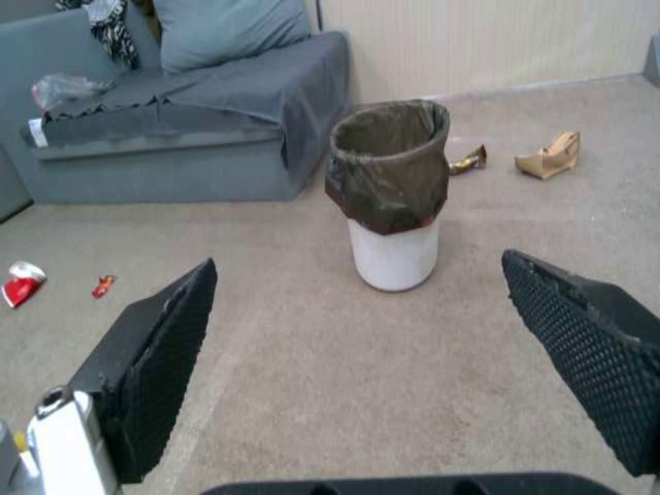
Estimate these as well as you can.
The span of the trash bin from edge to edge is twenty-four centimetres.
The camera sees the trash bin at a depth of fifty-nine centimetres.
